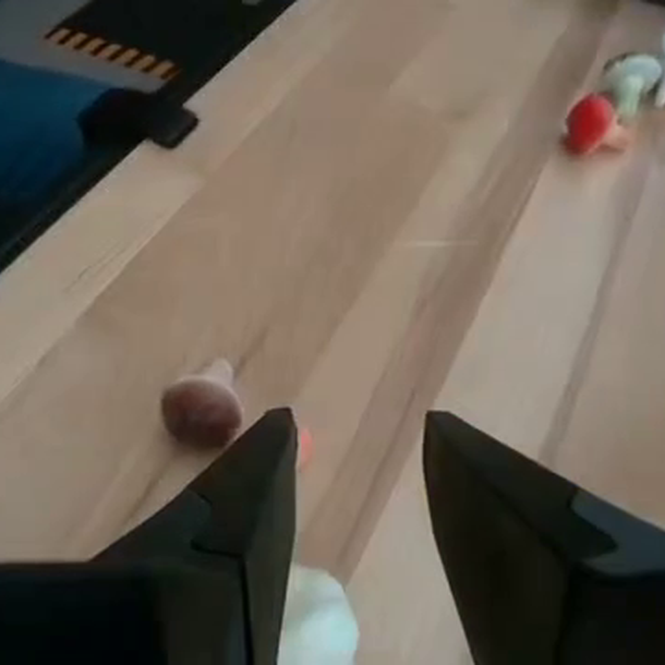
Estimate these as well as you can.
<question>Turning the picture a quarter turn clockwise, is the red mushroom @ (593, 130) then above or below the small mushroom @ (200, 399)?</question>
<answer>Below</answer>
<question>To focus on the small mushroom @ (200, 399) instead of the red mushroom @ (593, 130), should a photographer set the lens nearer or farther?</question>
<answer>Nearer</answer>
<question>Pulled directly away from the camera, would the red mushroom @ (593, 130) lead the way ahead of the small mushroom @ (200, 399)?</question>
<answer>Yes</answer>
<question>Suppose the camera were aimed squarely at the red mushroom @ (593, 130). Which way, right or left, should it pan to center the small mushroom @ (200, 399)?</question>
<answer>Left</answer>
